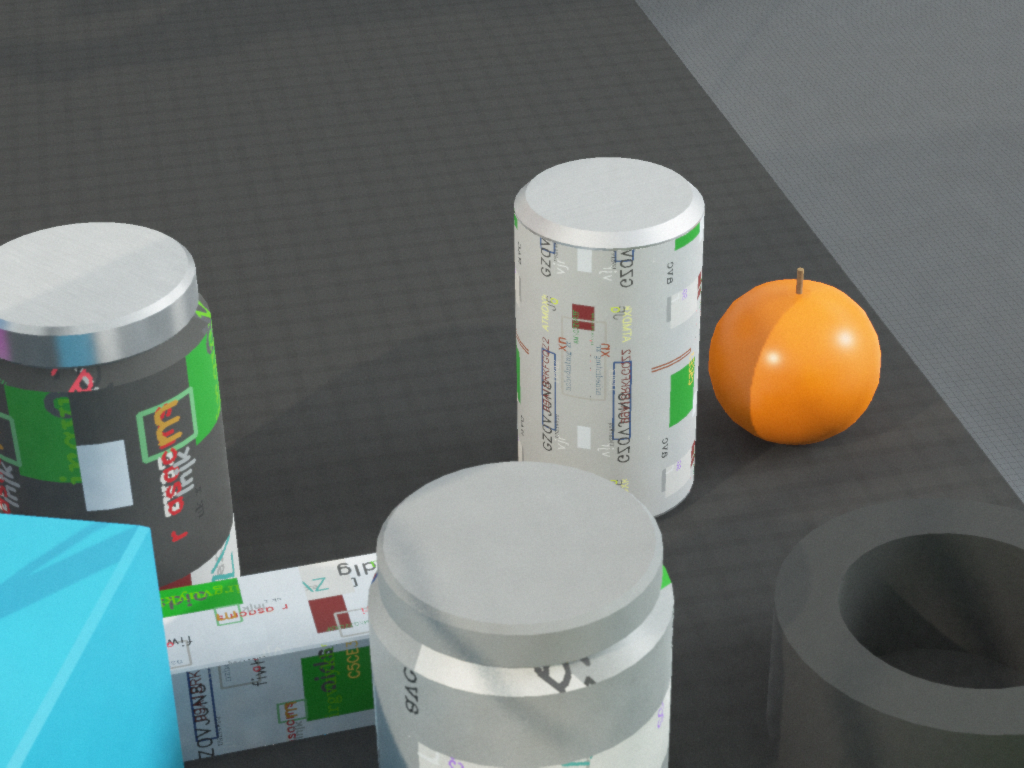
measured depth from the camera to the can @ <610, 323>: 66 cm
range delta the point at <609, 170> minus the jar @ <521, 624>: 18 cm
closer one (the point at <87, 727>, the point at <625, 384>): the point at <87, 727>
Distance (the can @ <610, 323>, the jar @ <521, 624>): 18 cm
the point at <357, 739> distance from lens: 62 cm
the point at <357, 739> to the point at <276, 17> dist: 63 cm
